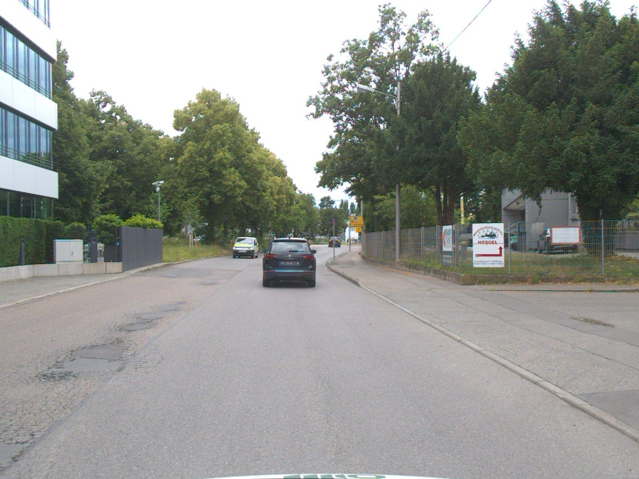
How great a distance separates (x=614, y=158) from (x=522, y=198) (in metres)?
6.07

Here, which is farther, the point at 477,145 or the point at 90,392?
the point at 477,145

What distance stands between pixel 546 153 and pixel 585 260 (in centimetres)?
438

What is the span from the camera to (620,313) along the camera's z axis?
1275cm

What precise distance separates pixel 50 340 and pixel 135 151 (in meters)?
55.5

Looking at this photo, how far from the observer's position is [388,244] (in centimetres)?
3427

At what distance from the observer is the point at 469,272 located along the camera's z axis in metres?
19.8

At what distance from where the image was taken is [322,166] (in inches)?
1712

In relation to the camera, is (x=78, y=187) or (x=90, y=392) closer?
(x=90, y=392)

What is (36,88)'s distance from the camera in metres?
32.1

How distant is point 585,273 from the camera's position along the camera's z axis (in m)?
18.7

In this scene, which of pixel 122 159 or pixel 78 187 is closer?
pixel 78 187

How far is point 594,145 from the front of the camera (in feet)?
62.9

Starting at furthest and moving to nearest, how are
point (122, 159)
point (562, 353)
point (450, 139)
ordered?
point (122, 159)
point (450, 139)
point (562, 353)

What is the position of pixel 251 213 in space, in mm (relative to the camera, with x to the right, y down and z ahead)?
(-7941, -2911, 75594)

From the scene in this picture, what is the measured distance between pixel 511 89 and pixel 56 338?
1611 cm

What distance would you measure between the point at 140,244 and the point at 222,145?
3038 cm

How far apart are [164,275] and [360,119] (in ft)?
56.3

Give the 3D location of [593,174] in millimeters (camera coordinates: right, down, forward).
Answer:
(8355, -1902, 19934)

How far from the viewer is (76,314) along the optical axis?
45.0 ft

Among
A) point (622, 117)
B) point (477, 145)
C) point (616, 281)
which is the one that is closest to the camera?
point (616, 281)

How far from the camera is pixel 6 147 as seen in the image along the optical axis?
2840cm

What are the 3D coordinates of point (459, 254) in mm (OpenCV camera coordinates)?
(4514, 448, 20910)
